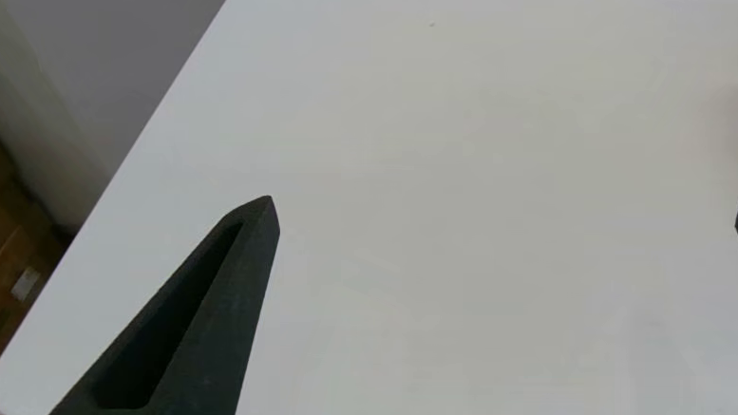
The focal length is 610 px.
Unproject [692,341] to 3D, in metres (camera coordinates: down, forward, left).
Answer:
(0.069, 0.290, -0.166)

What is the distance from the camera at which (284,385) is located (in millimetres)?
302

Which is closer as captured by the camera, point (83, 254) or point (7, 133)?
point (83, 254)

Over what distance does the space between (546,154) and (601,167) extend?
0.04 m

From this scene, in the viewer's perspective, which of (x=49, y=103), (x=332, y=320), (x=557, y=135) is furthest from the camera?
(x=49, y=103)

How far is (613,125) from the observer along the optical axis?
41.0 cm

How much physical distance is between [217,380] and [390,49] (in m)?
0.43

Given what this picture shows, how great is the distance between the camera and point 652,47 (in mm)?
473

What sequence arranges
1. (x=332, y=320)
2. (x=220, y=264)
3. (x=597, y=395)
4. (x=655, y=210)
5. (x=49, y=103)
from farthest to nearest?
(x=49, y=103) > (x=655, y=210) > (x=332, y=320) > (x=597, y=395) > (x=220, y=264)

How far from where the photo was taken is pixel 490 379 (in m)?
0.29

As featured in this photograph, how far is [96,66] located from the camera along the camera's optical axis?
989mm

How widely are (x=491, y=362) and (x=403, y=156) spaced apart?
0.16 meters

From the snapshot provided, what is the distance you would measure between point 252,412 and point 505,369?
122 mm

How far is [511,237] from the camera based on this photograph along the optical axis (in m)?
0.35

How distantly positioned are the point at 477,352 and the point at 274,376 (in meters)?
0.10

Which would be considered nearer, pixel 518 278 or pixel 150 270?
pixel 518 278

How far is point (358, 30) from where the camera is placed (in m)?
0.52

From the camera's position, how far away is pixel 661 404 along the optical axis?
10.61 inches

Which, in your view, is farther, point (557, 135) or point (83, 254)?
point (557, 135)

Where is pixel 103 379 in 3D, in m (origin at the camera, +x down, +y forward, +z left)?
(0.022, 0.082, 0.033)

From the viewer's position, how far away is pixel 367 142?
41.9 cm

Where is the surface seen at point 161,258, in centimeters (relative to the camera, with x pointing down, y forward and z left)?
(2.9, 36.6, 11.4)

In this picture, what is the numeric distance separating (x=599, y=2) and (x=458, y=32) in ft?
0.45
